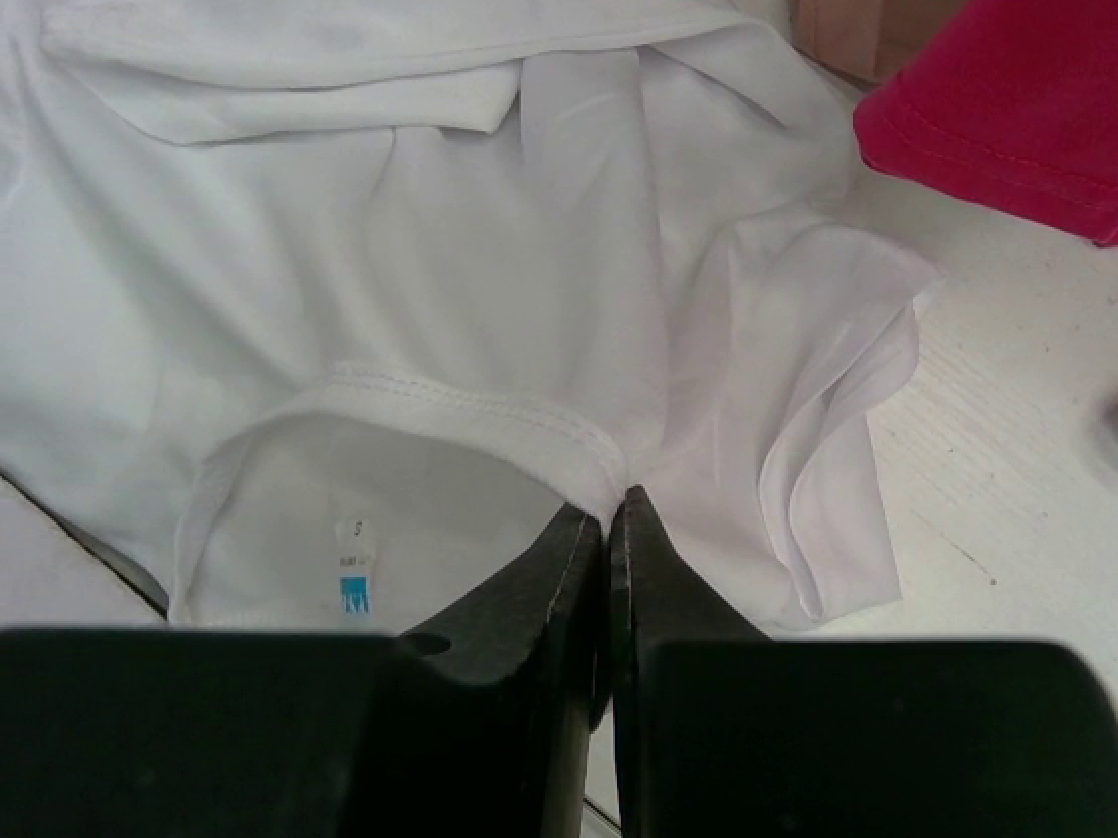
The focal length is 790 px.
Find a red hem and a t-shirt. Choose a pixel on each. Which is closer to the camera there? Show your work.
Red hem: at (1006, 179), depth ≈ 19.3 cm
T-shirt: at (463, 224), depth ≈ 29.0 cm
Depths: 19.3 < 29.0
Closer to the camera: red hem
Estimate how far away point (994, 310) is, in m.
0.322
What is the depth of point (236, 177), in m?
0.282
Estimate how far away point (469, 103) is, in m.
0.290
